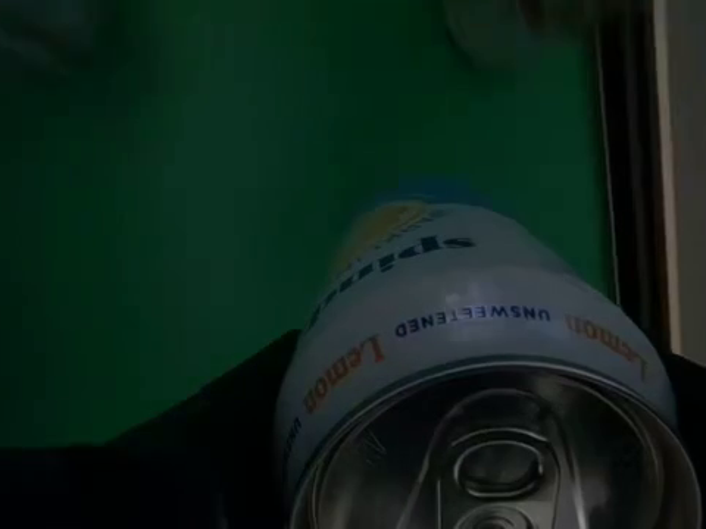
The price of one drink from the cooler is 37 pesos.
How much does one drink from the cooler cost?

One drink from the cooler costs 37 pesos.

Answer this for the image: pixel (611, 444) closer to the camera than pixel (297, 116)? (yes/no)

Yes

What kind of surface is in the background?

A plain green surface

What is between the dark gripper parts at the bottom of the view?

A white drink can with a pull tab is between the dark gripper parts.

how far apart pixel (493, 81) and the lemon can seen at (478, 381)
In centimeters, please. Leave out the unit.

23.9

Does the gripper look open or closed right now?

Open, around an object

